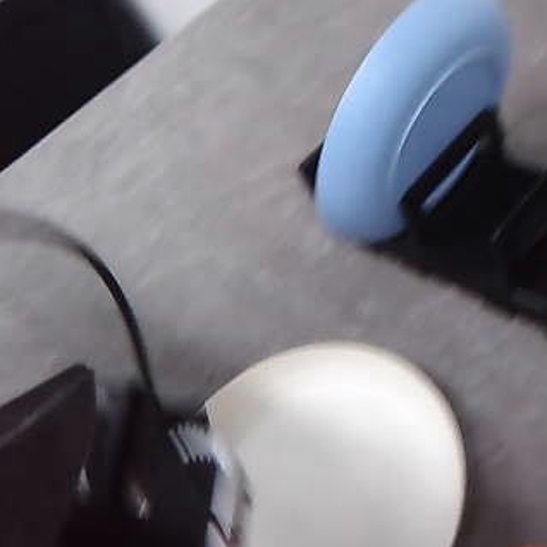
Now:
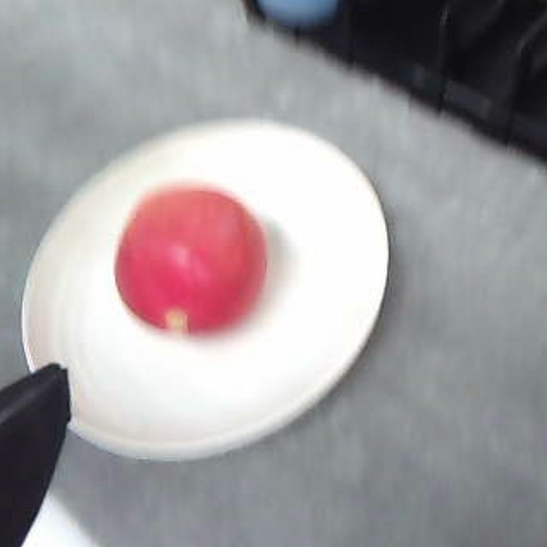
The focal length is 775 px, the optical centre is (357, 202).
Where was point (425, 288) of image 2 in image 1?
[507, 504]
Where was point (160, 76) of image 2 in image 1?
[260, 297]
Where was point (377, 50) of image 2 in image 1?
[448, 261]
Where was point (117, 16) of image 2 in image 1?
[225, 243]
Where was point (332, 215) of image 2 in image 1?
[413, 431]
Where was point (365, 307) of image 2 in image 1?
[445, 529]
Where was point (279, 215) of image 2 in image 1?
[364, 432]
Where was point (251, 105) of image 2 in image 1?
[339, 320]
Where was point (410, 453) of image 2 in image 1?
out of view
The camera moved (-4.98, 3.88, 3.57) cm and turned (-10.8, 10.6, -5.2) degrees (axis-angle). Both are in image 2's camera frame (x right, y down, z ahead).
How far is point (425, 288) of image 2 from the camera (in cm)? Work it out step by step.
Same point in image 1: (507, 504)
Lens distortion: small
Corrected for the turn = (507, 504) rotated by (10.8, -10.6, 5.2) degrees = (338, 347)
Shift in x = 338 - 425 = -87 px
Pixels from centre = 338 - 357 = -19 px
Depth = (focal length * move right - pixels from centre * move ahead) / shift = (775 * (-4.98) - (-19) * 3.57) / (-87) = (-3859.5 - (-67.83)) / (-87) = -3791.67 / (-87) = 43.6 cm
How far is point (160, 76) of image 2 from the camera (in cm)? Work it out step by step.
Same point in image 1: (260, 297)
Lens distortion: small
Corrected for the turn = (260, 297) rotated by (10.8, -10.6, 5.2) degrees = (108, 135)
Shift in y = 135 - 76 = 59 px
Pixels from centre = 135 - 202 = -67 px
Depth = (focal length * move down - pixels from centre * move ahead) / shift = (775 * 3.88 - (-67) * 3.57) / 59 = (3007 - (-239.19)) / 59 = 3246.19 / 59 = 55.0 cm
